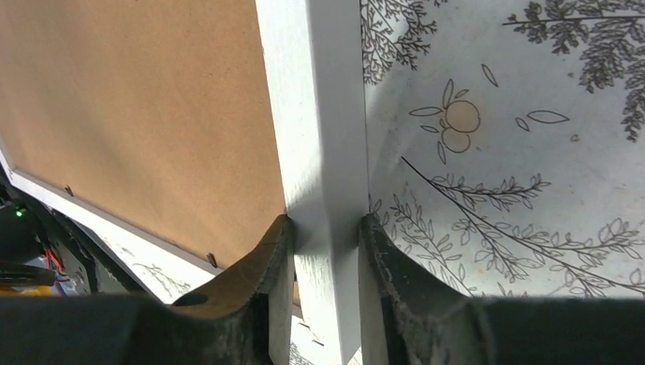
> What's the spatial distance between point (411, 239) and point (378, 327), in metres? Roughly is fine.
Approximately 0.07 meters
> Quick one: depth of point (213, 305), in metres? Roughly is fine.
Approximately 0.07 meters
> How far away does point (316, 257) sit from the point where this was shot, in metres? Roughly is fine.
Approximately 0.14 meters
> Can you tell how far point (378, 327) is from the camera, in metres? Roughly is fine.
Approximately 0.08 meters
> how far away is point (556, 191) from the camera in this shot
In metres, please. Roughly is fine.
Approximately 0.11 meters
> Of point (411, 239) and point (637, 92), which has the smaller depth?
Point (637, 92)
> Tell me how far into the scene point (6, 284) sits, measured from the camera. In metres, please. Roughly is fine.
Approximately 0.17 meters
